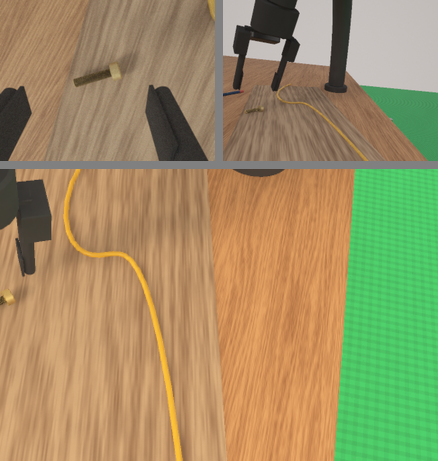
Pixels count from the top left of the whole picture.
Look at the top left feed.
(1) What forward advance puts the fingertips level with the bolt located at (100, 75)?
Solution: 4.7 cm
(2) what's the side-to-side gap from the fingers to the bolt located at (100, 75)
Solution: 0.6 cm to the right
